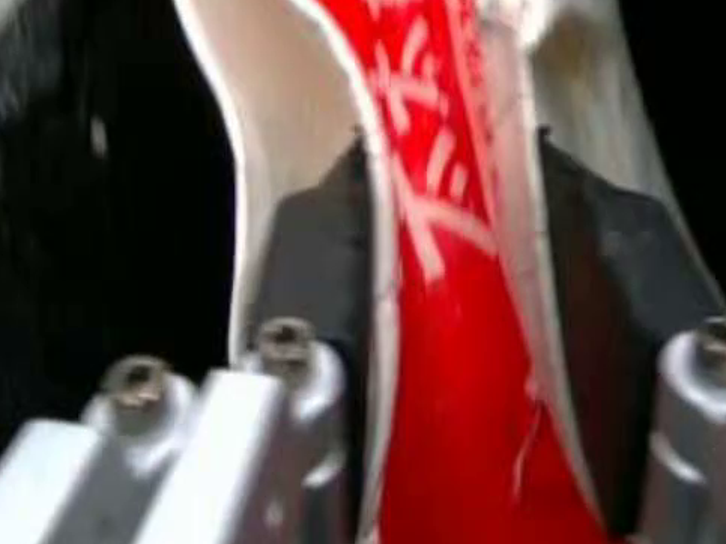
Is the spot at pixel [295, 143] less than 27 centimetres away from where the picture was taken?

Yes.

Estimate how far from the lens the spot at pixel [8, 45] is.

Approximately 18.5 centimetres.

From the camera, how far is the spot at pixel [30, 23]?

Approximately 18.6 centimetres.

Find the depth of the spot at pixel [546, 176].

Approximately 10.9 centimetres.

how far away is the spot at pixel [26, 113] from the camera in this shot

Approximately 18.5 centimetres.

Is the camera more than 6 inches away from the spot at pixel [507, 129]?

No.

